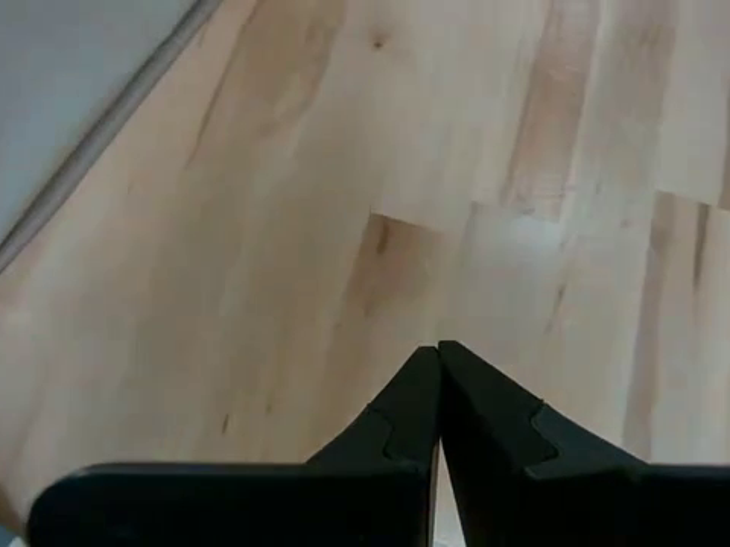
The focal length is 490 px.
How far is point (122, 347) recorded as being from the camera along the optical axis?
21.1 cm

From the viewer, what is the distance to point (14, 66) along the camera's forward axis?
0.183 metres

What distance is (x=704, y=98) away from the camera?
0.809 ft

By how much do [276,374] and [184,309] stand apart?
1.92 inches

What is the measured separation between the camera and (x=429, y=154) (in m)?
0.236

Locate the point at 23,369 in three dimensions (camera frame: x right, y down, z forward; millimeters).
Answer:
(-139, 39, 209)

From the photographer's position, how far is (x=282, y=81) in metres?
0.248

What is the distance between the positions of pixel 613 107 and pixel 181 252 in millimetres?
223

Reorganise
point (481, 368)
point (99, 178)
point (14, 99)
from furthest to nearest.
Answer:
point (99, 178)
point (14, 99)
point (481, 368)

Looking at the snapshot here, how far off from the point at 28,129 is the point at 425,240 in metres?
0.166

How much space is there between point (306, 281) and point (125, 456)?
9.9 cm

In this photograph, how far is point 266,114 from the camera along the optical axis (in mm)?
242

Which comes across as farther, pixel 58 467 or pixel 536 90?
pixel 536 90

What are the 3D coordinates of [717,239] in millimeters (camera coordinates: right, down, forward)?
(170, -17, 224)

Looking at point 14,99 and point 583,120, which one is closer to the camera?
point 14,99

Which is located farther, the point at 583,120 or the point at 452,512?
the point at 583,120

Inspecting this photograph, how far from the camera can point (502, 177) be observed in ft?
0.765

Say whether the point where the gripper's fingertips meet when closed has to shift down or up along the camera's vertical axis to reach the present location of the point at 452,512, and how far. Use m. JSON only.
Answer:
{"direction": "down", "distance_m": 0.075}

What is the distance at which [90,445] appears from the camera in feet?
0.657

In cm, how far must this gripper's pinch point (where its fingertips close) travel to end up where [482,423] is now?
3.8

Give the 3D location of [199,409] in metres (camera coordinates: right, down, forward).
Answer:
(-0.067, 0.055, 0.204)

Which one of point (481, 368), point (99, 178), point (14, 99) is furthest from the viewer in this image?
point (99, 178)

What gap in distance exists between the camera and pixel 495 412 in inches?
2.76

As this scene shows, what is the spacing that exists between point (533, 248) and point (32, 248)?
0.728ft

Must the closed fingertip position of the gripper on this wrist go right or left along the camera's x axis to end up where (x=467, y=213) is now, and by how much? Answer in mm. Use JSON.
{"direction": "right", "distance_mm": 30}

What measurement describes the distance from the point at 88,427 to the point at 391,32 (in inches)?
9.09

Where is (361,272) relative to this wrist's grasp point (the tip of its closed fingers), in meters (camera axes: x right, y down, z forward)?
(-0.019, -0.021, 0.112)
